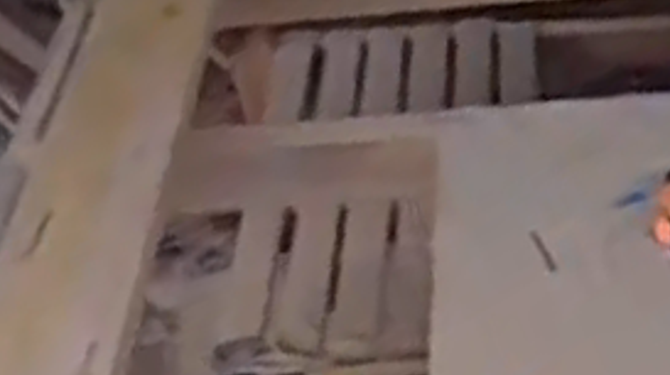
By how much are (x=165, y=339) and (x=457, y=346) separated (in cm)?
132.2

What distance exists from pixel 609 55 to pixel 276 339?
644mm

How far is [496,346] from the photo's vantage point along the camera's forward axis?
95.5 centimetres

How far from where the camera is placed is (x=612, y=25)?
75.85 inches

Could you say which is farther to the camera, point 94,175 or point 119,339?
point 94,175

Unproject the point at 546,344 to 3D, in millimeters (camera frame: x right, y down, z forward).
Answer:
(129, 96, 960)

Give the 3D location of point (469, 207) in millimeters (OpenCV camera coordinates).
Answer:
(93, 13, 1080)

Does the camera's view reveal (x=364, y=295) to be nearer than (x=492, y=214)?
No

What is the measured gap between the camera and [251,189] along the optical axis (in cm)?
174.0

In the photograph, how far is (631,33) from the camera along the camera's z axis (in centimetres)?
190.2

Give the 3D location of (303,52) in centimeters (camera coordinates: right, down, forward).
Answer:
(-4.2, -17.9, 209.1)

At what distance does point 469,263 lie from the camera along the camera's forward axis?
103.7 cm

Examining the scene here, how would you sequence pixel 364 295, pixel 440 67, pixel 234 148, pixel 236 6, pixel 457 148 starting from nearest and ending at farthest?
pixel 457 148 → pixel 236 6 → pixel 364 295 → pixel 234 148 → pixel 440 67

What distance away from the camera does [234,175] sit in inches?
69.17

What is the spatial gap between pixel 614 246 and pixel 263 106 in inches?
40.92

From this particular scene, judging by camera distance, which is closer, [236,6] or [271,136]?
[236,6]

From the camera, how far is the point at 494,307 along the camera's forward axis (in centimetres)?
99.1

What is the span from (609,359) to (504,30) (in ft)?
3.71

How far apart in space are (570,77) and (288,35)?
0.39 m

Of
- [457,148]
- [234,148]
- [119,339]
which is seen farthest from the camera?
[234,148]

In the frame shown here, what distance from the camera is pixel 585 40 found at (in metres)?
1.96

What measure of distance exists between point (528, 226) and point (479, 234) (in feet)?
0.11

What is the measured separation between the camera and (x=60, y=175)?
1010 mm
